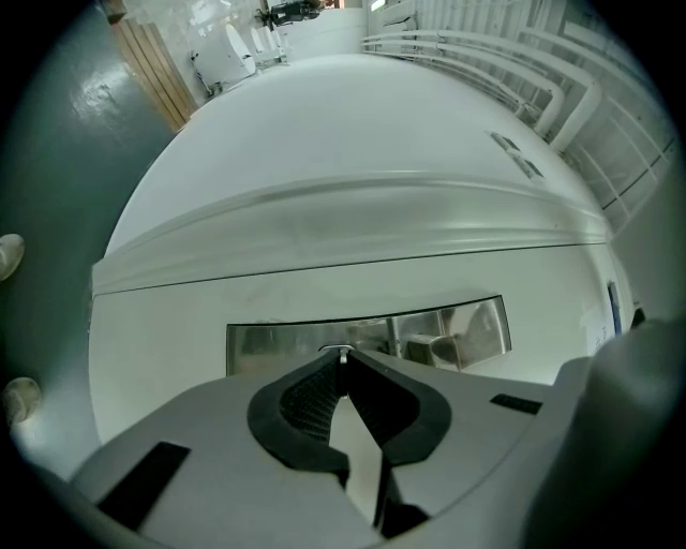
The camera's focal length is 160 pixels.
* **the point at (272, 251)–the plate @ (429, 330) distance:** 0.183m.
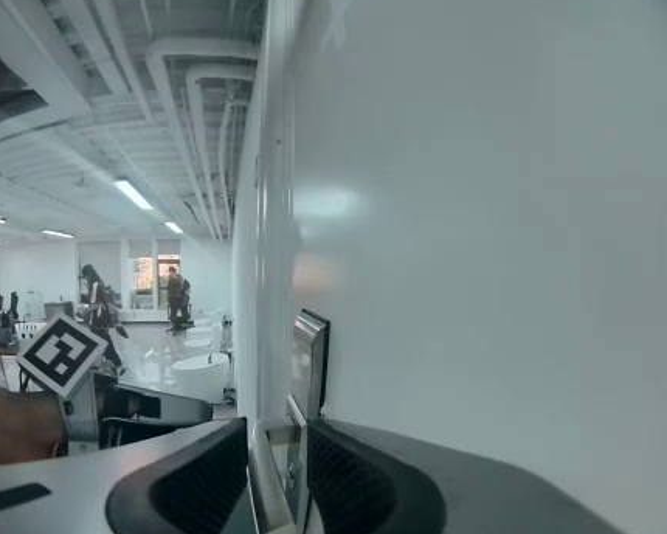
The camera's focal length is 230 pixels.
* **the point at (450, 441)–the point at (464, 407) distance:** 0.017m.
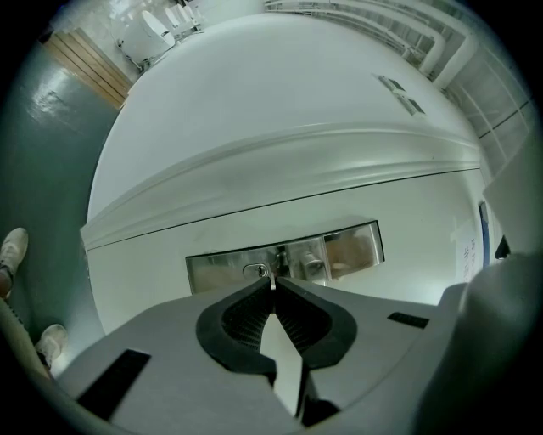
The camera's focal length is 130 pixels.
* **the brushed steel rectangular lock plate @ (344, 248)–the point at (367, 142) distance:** 0.181m.
